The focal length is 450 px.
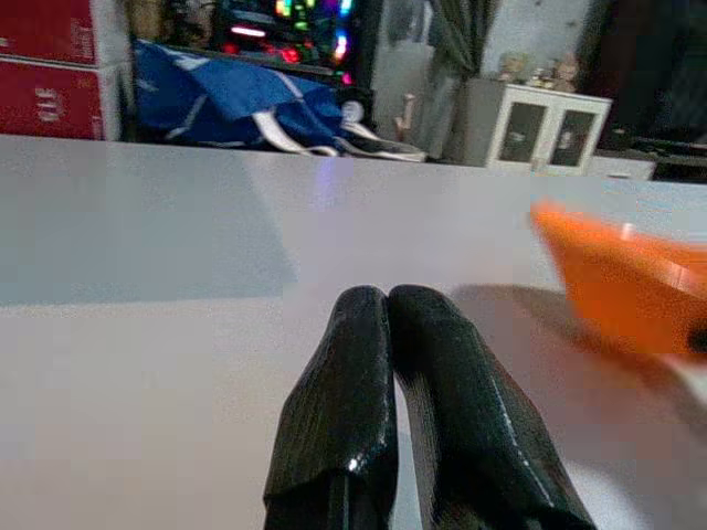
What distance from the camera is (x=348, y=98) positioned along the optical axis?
0.93 metres

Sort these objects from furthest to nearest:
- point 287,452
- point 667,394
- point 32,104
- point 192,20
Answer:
1. point 192,20
2. point 32,104
3. point 667,394
4. point 287,452

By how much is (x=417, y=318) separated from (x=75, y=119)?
63.4 centimetres

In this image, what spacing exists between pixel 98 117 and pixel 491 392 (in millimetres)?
651

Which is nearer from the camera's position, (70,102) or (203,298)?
(203,298)

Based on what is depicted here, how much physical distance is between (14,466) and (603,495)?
0.696 feet

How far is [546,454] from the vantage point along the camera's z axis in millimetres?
61

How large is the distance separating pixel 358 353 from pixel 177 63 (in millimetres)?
739

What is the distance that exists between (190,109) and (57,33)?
204 millimetres

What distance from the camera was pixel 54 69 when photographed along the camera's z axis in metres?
0.53

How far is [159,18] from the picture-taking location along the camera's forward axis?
0.92 m

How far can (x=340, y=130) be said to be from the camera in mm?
847

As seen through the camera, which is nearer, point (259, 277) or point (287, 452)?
point (287, 452)

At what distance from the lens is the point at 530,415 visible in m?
0.07

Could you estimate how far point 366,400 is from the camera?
6.3cm

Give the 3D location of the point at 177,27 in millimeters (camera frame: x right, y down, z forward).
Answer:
(-398, -525, 982)

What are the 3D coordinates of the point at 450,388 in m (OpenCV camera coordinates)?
(0.014, 0.018, 0.066)

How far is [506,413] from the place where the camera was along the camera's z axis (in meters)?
0.06

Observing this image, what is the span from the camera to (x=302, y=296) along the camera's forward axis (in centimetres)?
27.6

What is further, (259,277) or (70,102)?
(70,102)

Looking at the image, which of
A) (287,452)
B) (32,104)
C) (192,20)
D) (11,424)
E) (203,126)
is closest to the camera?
(287,452)

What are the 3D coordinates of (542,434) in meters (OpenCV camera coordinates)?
(0.026, 0.024, 0.064)

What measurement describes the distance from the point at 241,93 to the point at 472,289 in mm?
563
